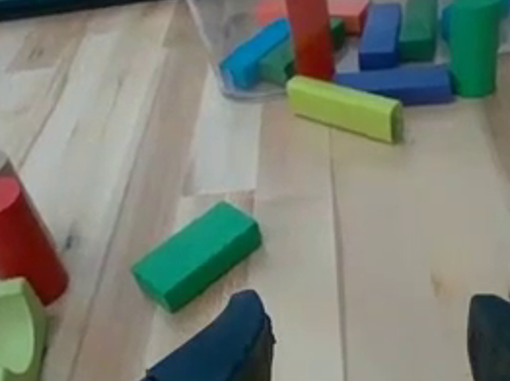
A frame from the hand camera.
> Leave the leftmost of the two items and take the other. Which one gets taken, the green block seen at (213, 243) or the green bar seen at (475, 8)?
The green bar
> If you had to point to where the green bar isn't, would you point right or left of centre?
Left
> Discarding the one that sits lower in the picture, which of the green block seen at (213, 243) or the green bar is kept?
The green bar
